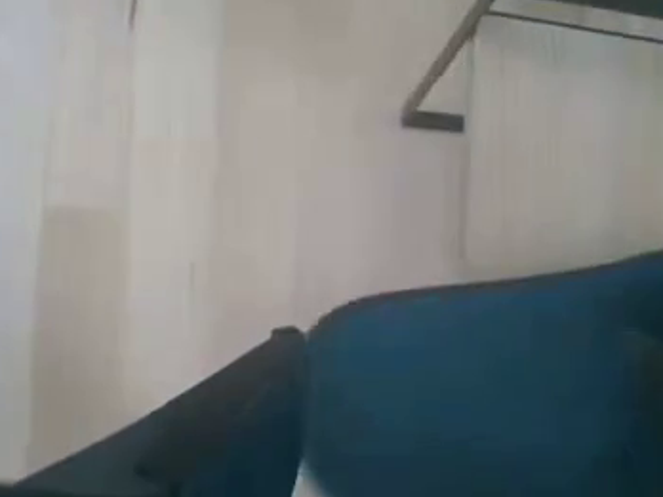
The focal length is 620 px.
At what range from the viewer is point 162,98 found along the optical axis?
38.5cm

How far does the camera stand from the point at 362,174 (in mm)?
387

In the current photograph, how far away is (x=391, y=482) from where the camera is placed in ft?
0.634

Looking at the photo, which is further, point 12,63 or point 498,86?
point 12,63

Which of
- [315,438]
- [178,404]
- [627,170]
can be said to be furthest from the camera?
[627,170]

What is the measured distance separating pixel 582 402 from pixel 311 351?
9.4cm

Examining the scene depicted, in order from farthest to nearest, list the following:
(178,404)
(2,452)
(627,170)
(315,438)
1. (2,452)
2. (627,170)
3. (315,438)
4. (178,404)

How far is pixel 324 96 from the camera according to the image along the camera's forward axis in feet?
1.285

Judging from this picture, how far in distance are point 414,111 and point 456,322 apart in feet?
0.727

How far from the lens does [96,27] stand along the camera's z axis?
388 mm

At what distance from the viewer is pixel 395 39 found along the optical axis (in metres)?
0.399

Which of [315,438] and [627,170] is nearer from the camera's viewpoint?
[315,438]

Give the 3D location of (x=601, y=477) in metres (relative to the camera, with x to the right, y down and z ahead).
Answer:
(0.091, 0.077, 0.198)

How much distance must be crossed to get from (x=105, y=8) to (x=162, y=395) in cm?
22.9

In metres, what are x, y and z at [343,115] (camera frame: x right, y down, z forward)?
(0.009, -0.083, 0.391)

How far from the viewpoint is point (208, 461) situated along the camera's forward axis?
0.067 metres

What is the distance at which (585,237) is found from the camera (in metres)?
0.234

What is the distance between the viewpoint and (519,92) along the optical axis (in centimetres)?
24.1

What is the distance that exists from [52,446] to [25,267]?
0.328 feet

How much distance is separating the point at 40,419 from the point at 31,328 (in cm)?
5.0

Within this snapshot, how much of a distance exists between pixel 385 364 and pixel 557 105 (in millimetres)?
126

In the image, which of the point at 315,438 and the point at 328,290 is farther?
the point at 328,290

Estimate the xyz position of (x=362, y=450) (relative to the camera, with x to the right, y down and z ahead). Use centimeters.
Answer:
(1.0, 6.3, 19.4)
